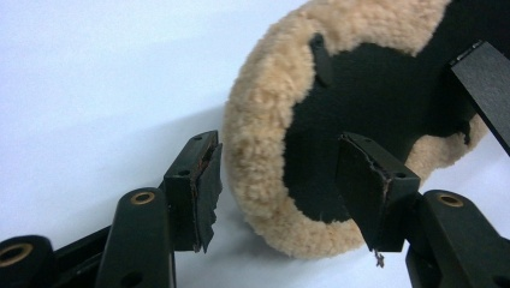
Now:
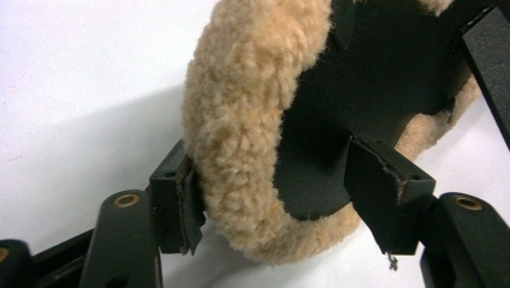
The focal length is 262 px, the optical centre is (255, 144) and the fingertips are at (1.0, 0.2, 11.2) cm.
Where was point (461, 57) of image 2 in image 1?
[458, 85]
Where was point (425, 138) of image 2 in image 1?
[435, 157]
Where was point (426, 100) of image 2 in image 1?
[430, 123]
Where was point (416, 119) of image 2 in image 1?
[422, 139]
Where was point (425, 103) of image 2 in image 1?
[429, 126]
